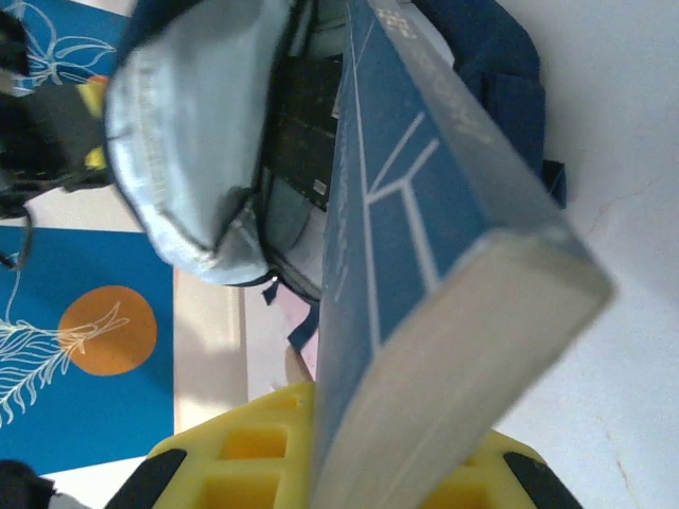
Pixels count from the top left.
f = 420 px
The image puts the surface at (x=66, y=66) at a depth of 28.0 in.
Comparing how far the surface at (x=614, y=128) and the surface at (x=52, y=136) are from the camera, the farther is the surface at (x=52, y=136).
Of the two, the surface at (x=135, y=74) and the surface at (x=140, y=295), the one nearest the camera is the surface at (x=135, y=74).
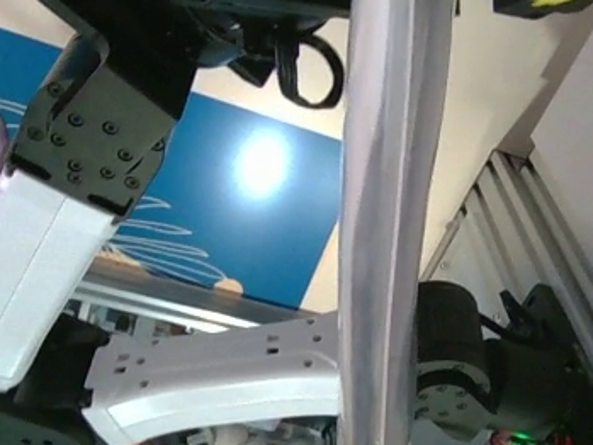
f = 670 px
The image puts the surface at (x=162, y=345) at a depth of 17.4 in.
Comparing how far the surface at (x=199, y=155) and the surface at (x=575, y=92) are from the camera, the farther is the surface at (x=199, y=155).
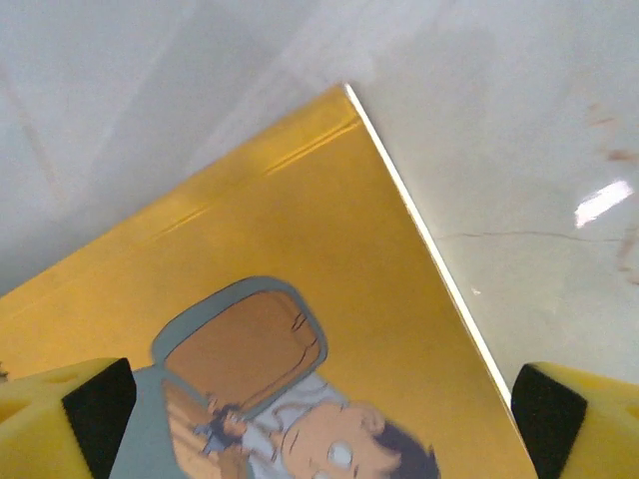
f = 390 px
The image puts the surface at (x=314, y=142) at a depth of 4.3 in.
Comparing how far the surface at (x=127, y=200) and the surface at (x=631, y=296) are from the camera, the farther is the surface at (x=127, y=200).
